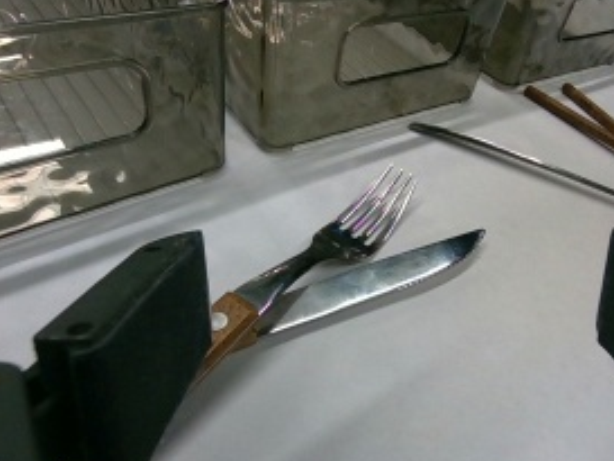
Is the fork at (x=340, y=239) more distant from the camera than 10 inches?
no
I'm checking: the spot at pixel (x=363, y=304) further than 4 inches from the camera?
yes
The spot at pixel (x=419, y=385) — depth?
about 6.3 inches
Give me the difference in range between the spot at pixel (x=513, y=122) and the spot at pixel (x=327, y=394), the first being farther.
about 5.2 inches
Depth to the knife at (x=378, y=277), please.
about 7.4 inches
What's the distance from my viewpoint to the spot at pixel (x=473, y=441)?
about 5.8 inches
